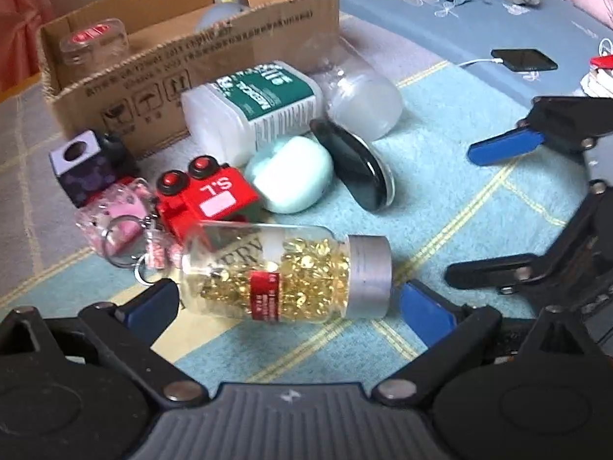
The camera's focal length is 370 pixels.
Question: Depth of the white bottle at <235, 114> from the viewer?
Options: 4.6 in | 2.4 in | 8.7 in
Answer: 8.7 in

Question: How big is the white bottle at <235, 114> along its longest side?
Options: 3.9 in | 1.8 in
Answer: 3.9 in

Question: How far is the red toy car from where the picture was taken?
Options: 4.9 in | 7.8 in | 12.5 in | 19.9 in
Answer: 7.8 in

